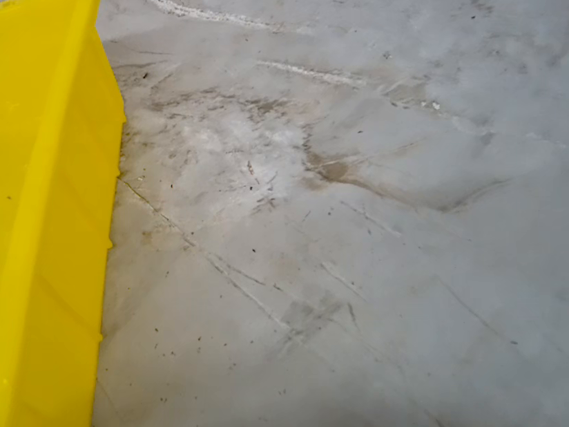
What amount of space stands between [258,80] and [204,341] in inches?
6.28

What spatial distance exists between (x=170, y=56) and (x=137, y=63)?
0.96 inches

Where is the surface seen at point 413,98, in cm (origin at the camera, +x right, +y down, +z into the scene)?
(6.3, -5.6, 26.8)

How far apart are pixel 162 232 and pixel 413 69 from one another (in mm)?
162

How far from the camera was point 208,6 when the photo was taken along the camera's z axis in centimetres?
34.5

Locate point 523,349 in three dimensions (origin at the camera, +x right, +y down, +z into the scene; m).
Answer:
(0.081, 0.045, 0.189)

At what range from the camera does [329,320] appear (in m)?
0.197

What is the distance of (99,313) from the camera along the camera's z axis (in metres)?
0.195

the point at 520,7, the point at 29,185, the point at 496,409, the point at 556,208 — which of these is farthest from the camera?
the point at 520,7

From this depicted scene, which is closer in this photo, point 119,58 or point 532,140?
point 532,140

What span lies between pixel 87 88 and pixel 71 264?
0.085 meters

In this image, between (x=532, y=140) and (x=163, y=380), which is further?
(x=532, y=140)

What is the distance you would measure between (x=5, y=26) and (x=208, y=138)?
13.0 centimetres

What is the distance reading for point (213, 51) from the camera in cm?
31.2

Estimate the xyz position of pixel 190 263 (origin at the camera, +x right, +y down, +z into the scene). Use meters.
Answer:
(-0.046, 0.022, 0.216)

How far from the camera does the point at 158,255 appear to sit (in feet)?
0.722

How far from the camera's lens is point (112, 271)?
8.49 inches

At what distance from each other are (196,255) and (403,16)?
0.637 ft

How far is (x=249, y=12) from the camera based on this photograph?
333 mm

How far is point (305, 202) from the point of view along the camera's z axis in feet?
0.764

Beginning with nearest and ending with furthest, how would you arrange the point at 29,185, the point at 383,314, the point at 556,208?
the point at 29,185
the point at 383,314
the point at 556,208

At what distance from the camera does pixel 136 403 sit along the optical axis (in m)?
0.179

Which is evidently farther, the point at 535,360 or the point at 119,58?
the point at 119,58
